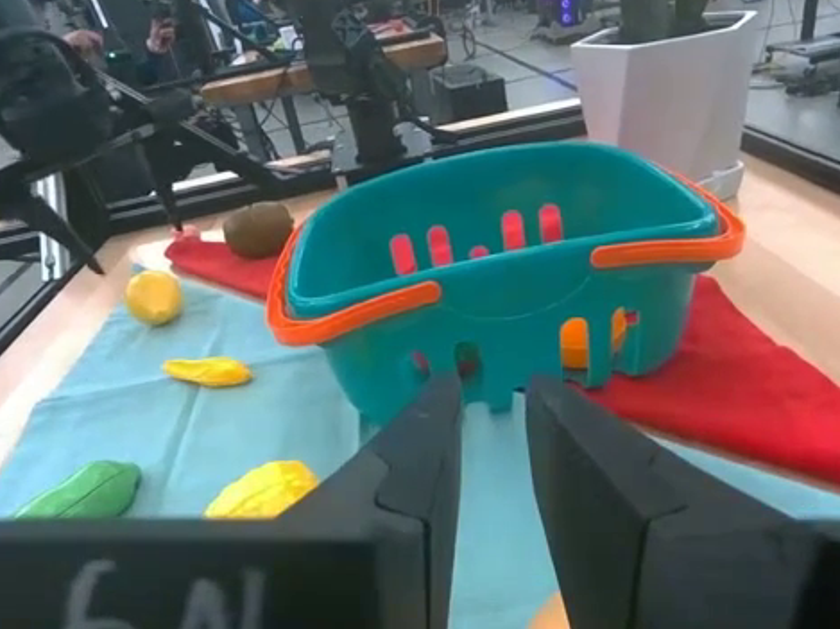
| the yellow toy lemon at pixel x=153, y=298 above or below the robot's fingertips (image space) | Above. |
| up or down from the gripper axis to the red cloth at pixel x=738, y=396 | Down. |
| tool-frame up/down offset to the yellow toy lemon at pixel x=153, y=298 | Down: 10.7 centimetres. |
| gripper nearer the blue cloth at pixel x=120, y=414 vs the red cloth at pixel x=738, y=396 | The red cloth. |
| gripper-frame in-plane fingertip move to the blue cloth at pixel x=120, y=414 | Left: 22.7 centimetres, down: 14.9 centimetres. |
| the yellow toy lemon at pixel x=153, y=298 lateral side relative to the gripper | Left. |
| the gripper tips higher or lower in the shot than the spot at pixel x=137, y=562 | Higher. |
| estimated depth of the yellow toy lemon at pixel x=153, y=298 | 46.7 centimetres. |
